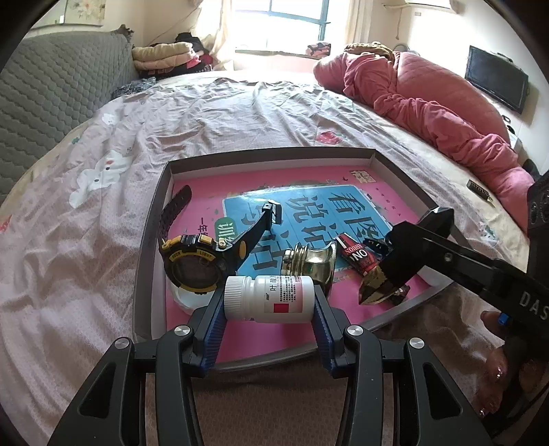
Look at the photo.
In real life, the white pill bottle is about 0.05 m long.
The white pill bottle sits 0.10 m from the camera.
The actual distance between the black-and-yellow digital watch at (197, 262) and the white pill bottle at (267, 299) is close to 0.05 m.
